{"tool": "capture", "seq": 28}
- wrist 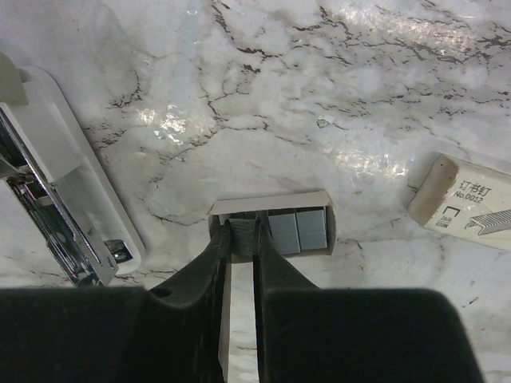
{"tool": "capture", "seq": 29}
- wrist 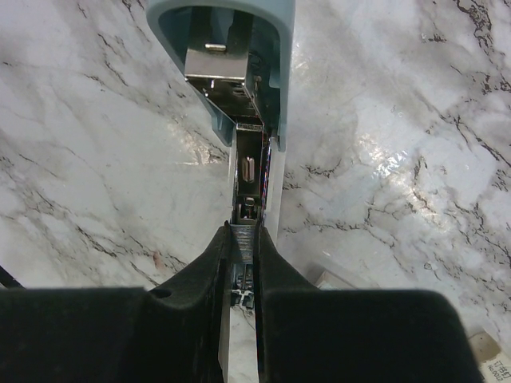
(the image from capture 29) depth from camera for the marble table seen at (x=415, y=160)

6.5 in

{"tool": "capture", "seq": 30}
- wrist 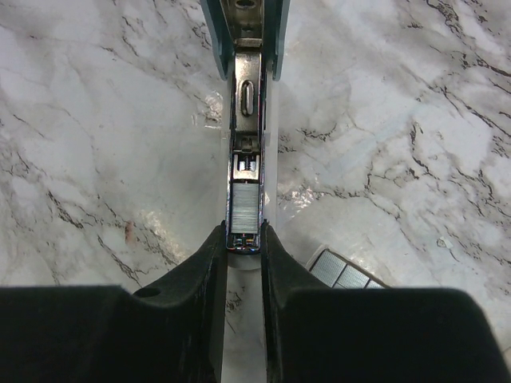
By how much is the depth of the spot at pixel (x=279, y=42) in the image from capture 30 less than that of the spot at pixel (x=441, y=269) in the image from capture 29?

1.9 in

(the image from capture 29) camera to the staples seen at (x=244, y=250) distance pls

6.0 in

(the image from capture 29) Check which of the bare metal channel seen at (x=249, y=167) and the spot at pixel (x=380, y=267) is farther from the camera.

The spot at pixel (x=380, y=267)

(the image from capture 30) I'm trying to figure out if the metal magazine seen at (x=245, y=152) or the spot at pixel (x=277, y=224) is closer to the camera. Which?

The metal magazine seen at (x=245, y=152)

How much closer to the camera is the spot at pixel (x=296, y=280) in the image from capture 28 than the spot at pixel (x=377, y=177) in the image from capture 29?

3.3 in

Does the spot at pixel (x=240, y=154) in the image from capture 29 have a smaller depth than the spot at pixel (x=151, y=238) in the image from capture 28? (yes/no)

Yes

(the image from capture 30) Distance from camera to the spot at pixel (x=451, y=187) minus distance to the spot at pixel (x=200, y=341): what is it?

3.5 in

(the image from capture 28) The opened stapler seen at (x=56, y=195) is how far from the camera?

4.9 in

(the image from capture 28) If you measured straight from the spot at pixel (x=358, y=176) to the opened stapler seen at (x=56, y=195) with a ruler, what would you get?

5.1 in

